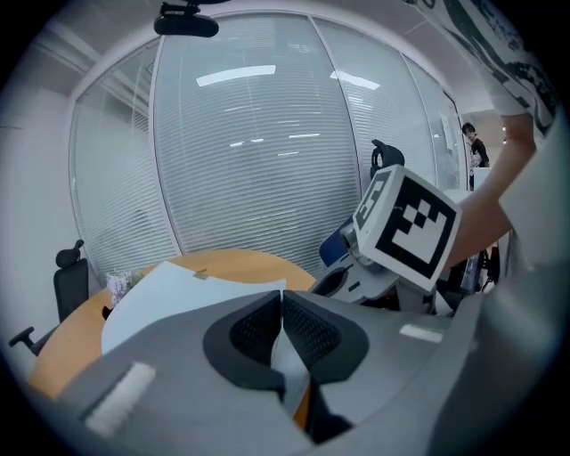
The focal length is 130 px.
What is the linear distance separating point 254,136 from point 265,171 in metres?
0.185

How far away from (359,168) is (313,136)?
0.330 meters

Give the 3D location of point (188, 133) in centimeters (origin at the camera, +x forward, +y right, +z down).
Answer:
(51.5, -46.7, -46.2)

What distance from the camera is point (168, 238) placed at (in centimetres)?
60.5

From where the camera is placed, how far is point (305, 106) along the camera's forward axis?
1.899ft

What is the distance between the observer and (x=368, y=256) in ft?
0.240

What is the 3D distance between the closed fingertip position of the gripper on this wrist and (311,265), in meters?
0.734

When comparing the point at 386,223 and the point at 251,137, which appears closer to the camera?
the point at 386,223

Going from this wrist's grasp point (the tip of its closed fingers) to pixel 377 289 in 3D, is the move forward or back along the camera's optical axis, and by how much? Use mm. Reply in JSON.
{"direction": "back", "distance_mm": 35}

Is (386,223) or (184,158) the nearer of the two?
(386,223)

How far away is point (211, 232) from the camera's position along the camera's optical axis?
25.76 inches

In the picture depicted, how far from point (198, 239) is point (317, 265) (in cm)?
71.0

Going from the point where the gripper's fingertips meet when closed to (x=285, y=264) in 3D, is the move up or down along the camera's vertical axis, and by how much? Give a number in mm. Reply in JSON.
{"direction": "down", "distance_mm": 71}

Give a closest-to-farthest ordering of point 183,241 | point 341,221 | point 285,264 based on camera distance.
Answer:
point 285,264, point 183,241, point 341,221

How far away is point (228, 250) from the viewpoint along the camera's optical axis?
59.6 cm

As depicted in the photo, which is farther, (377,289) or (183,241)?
(183,241)

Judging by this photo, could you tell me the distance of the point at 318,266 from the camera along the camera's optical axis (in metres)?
0.806

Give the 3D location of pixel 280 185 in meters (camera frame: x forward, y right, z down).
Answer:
(0.660, -0.008, -0.199)

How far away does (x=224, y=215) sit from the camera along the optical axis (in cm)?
64.8

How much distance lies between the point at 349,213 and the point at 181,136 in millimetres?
1021

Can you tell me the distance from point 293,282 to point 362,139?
34.83 inches

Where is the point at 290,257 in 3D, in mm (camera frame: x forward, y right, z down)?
(756, 53, 189)

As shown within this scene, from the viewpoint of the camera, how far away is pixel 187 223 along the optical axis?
0.622m

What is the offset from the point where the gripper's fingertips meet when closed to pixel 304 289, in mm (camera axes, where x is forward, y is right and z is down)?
(178, 44, 94)

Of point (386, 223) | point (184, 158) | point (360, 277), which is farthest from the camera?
point (184, 158)

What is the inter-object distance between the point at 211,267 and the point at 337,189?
2.383 ft

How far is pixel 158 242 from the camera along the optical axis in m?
0.604
